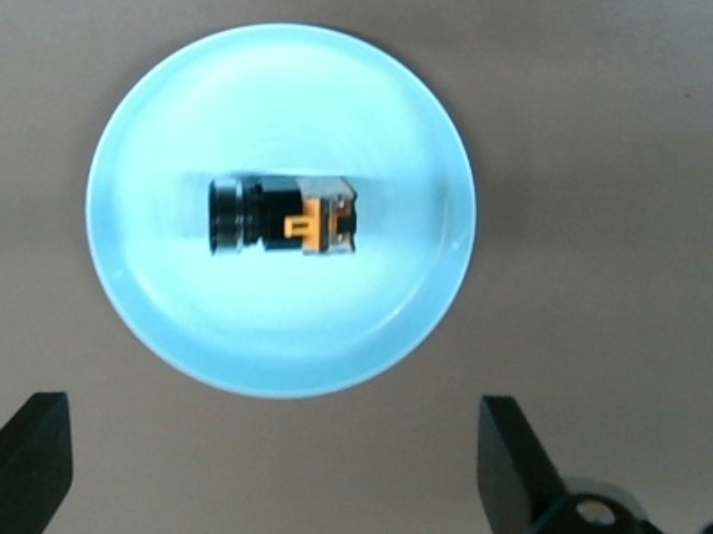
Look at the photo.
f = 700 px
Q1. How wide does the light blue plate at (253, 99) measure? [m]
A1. 0.184

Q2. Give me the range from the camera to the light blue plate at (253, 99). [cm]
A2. 32.6

